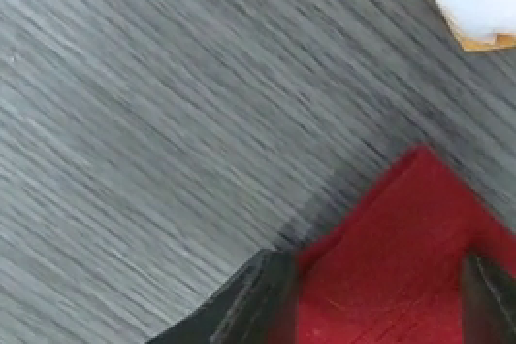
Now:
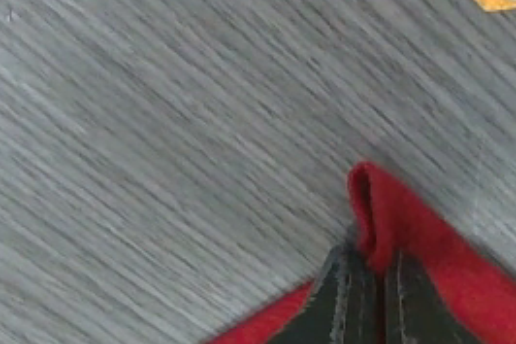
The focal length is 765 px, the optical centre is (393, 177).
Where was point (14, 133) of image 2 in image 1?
[23, 165]
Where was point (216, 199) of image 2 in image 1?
[214, 227]
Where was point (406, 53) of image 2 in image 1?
[395, 88]
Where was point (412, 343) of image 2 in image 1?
on the gripper
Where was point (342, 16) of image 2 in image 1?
[330, 53]
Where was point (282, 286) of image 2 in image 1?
hidden
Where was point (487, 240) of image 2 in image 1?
hidden
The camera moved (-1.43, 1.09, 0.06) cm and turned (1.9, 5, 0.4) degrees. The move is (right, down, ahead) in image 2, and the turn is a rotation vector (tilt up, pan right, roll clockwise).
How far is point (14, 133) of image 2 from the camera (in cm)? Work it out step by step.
In image 1: (23, 165)
Lens distortion: small
Without the rotation = (23, 165) rotated by (-1.9, -5, -0.4) degrees = (-63, 193)
Parallax in x = -63 - 14 = -77 px
Pixels from centre = -63 - 393 = -456 px
Depth = (focal length * move right - pixels from centre * move ahead) / parallax = (765 * (-1.43) - (-456) * 0.06) / (-77) = (-1093.95 - (-27.36)) / (-77) = -1066.59 / (-77) = 13.9 cm
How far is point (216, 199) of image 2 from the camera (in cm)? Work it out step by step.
In image 1: (214, 227)
Lens distortion: small
Without the rotation = (214, 227) rotated by (-1.9, -5, -0.4) degrees = (142, 256)
Parallax in x = 142 - 216 = -74 px
Pixels from centre = 142 - 393 = -251 px
Depth = (focal length * move right - pixels from centre * move ahead) / parallax = (765 * (-1.43) - (-251) * 0.06) / (-74) = (-1093.95 - (-15.06)) / (-74) = -1078.89 / (-74) = 14.6 cm
